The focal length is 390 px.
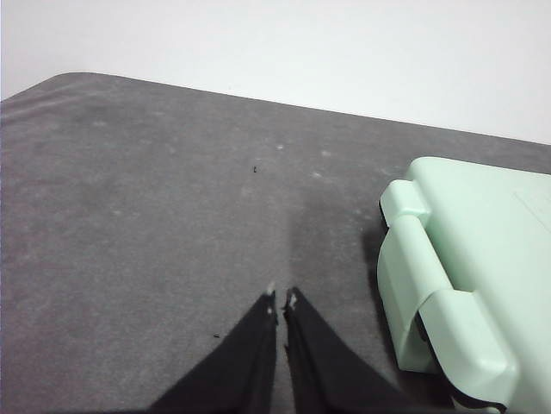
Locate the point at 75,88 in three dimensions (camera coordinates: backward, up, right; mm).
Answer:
(-610, 185, -320)

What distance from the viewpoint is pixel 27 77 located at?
2.255ft

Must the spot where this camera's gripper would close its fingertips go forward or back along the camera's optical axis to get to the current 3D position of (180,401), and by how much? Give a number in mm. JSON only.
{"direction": "back", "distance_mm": 55}

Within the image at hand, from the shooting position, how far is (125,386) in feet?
0.729

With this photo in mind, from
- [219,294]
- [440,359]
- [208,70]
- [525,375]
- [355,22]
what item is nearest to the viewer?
[525,375]

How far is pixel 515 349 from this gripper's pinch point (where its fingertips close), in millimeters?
118

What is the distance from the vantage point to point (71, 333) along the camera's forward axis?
0.804 feet

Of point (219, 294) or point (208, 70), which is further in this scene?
point (208, 70)

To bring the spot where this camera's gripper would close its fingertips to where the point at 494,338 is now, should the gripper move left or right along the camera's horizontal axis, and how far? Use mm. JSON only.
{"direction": "right", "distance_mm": 97}

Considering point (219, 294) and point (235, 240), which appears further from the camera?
point (235, 240)

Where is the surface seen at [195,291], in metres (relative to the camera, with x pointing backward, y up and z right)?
(-0.290, -0.062, -0.064)

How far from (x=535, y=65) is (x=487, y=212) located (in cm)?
54.5

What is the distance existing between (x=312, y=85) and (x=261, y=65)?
3.80 inches

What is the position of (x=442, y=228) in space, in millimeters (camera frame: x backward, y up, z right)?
(-260, -14, 106)

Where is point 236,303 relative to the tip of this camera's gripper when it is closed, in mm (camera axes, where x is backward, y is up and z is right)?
(-164, -40, -34)

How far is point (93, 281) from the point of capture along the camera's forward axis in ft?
0.927

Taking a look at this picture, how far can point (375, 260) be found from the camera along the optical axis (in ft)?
1.166

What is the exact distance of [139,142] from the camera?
1.578 ft

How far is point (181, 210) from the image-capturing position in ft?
1.223

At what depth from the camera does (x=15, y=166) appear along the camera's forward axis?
0.393 meters

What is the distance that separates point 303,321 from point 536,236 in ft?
0.725

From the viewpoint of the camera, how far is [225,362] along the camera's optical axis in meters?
0.080

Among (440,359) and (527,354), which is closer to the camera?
(527,354)

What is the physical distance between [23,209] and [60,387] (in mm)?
186

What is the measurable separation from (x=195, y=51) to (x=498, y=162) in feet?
1.718

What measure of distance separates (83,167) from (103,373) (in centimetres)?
25.2

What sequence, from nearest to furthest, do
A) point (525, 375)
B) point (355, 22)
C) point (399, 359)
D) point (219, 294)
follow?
point (525, 375) < point (399, 359) < point (219, 294) < point (355, 22)
